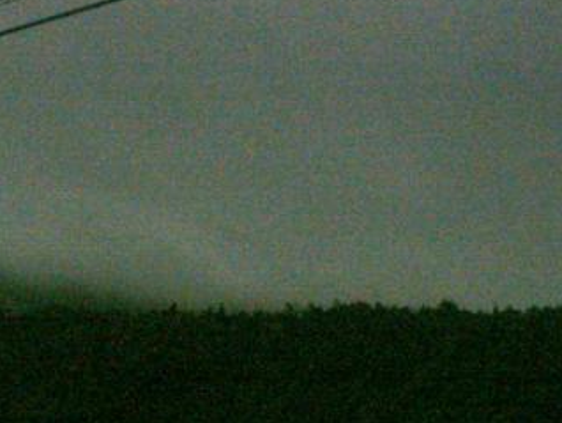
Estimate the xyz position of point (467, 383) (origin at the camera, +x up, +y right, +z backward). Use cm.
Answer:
(-410, 446, -4095)

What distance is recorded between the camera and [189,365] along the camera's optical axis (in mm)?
46640

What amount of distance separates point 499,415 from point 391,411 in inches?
145

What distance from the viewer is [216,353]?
46.1 meters

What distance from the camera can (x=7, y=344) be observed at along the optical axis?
49.5 meters

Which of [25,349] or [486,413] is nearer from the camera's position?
[486,413]

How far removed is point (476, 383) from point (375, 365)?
3588mm

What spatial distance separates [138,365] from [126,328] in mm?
1303

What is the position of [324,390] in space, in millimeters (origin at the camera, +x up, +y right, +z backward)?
(-4635, 1120, -44308)

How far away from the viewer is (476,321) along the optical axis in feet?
136

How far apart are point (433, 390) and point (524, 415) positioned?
278 cm

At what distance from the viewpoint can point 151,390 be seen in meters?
47.0

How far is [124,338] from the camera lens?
47641mm

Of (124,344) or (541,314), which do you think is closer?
(541,314)

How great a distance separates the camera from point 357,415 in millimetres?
43896

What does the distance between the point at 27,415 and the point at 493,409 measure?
1492cm

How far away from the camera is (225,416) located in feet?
152

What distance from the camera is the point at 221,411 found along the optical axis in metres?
46.3

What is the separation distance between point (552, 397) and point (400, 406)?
5179 millimetres

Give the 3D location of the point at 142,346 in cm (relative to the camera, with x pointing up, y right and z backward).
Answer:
(-372, -385, -4701)
